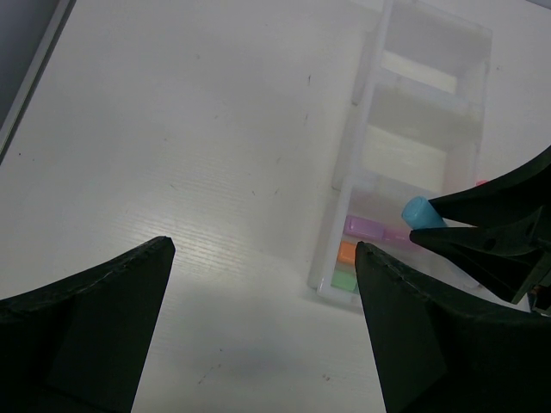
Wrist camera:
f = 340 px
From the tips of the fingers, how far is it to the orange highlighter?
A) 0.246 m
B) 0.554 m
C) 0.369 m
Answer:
A) 0.246 m
